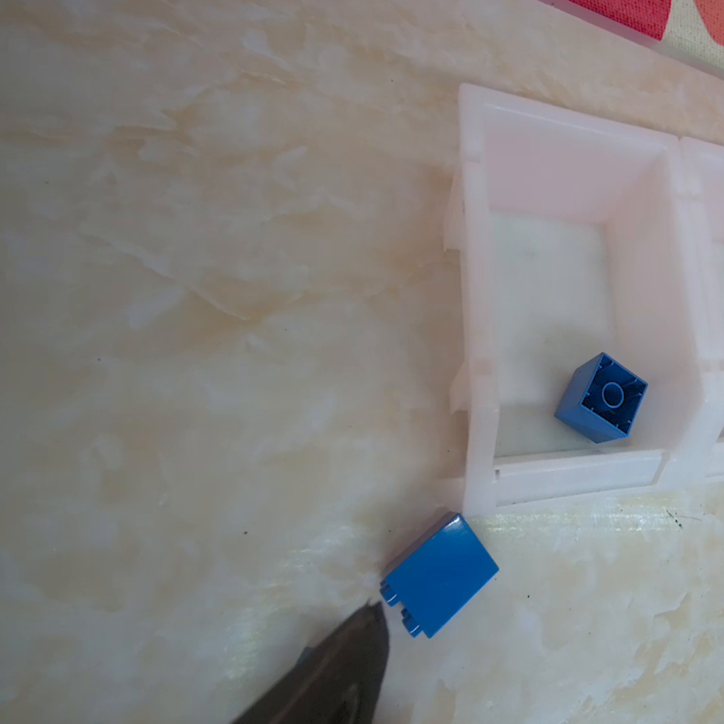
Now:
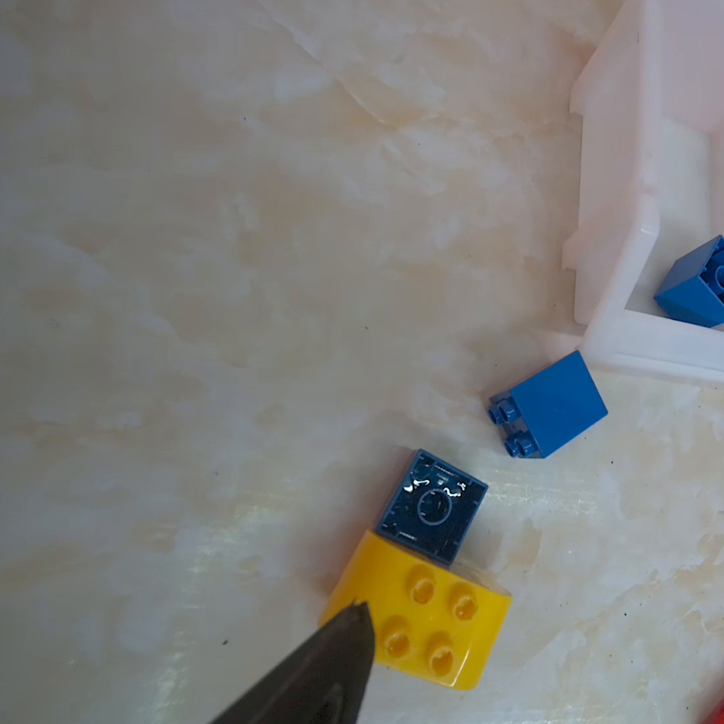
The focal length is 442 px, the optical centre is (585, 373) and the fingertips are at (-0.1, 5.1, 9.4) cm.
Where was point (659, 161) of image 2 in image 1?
[491, 334]
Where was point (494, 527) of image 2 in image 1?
[403, 700]
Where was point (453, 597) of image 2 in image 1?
out of view
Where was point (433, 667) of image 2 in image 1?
out of view
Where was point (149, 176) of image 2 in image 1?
[6, 444]
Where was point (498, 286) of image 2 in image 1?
[384, 449]
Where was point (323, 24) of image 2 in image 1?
[173, 240]
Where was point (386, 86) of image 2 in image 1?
[245, 282]
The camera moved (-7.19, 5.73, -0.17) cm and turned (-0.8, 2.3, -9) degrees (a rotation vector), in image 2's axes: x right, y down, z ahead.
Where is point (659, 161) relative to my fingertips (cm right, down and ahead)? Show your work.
Match in image 1: (491, 334)
Lens distortion: small
With the camera's turn undone = (491, 334) rotated by (0.8, -2.3, 9) degrees = (480, 312)
Parallax in x = 480 - 659 = -179 px
Pixels from centre = 480 - 585 = -105 px
Depth = (focal length · move right - pixels from centre · move ahead) / parallax = (442 · (-7.19) - (-105) · (-0.17)) / (-179) = (-3177.98 - 17.85) / (-179) = -3195.83 / (-179) = 17.9 cm
Right of the camera ≈ 3.0 cm
Down from the camera ≈ -8.1 cm
From the fingertips = (right, down, depth) - fingertips = (3.0, -8.1, 17.9) - (-0.1, 5.1, 9.4) = (3.1, -13.2, 8.5) cm
Between the fingers? no
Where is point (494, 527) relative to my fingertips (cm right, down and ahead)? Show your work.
Match in image 1: (403, 700)
Lens distortion: small
With the camera's turn undone = (403, 700) rotated by (0.8, -2.3, 9) degrees = (335, 663)
Parallax in x = 335 - 494 = -159 px
Pixels from centre = 335 - 585 = -250 px
Depth = (focal length · move right - pixels from centre · move ahead) / parallax = (442 · (-7.19) - (-250) · (-0.17)) / (-159) = (-3177.98 - 42.5) / (-159) = -3220.48 / (-159) = 20.3 cm
Right of the camera ≈ -4.2 cm
Down from the camera ≈ 6.6 cm
From the fingertips = (right, down, depth) - fingertips = (-4.2, 6.6, 20.3) - (-0.1, 5.1, 9.4) = (-4.1, 1.5, 10.9) cm
Between the fingers? no
